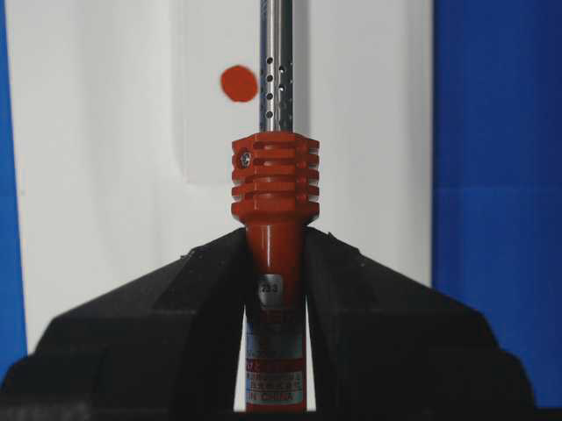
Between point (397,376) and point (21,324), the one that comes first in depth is point (397,376).
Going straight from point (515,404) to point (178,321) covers 4.4 cm.
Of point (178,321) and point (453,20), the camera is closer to point (178,321).
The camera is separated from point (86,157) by 29.1 cm.
